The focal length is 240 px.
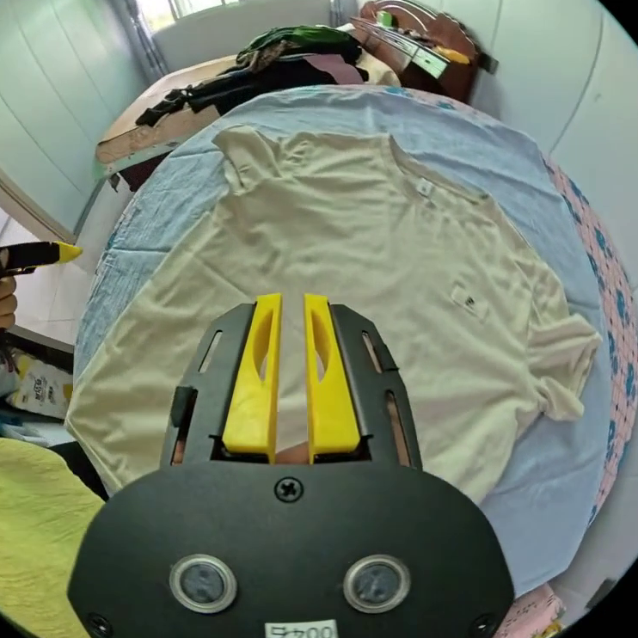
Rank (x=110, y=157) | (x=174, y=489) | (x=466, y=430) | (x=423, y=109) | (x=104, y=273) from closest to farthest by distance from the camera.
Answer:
(x=174, y=489) → (x=466, y=430) → (x=104, y=273) → (x=423, y=109) → (x=110, y=157)

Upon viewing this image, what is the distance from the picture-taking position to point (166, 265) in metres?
0.35

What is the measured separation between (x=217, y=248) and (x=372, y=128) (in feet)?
1.61

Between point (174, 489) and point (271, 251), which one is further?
point (271, 251)

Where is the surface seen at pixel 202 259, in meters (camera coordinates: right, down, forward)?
(-0.196, -0.101, 0.367)

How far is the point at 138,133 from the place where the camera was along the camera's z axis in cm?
113.3

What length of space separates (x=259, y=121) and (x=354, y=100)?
294 mm

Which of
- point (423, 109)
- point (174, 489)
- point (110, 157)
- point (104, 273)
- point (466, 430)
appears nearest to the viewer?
point (174, 489)

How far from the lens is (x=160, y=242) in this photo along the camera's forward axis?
1.247 ft

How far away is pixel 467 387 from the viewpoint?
30.8 cm

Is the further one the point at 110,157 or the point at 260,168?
the point at 110,157

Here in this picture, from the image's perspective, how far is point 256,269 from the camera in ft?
1.20

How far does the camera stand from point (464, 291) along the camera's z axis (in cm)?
35.4

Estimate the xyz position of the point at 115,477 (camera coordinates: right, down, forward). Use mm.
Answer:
(-327, 273, 254)

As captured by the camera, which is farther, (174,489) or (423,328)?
(423,328)

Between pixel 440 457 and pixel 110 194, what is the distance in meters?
2.96

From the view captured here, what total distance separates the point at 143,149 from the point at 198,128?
529mm

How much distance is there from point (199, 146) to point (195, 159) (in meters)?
0.07

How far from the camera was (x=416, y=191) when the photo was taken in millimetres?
417

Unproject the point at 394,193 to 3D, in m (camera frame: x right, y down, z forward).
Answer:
(0.150, -0.239, 0.414)

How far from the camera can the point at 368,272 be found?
36.3 centimetres

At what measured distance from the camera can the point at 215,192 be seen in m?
0.42

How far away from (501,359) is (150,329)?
0.56m
